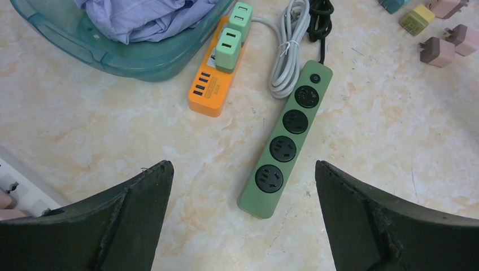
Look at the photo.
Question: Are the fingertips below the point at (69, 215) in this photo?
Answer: no

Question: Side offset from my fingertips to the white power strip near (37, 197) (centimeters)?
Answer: 23.2 cm to the left

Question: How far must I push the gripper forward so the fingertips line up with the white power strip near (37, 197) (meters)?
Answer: 0.040 m

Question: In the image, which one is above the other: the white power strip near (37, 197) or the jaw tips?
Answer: the jaw tips

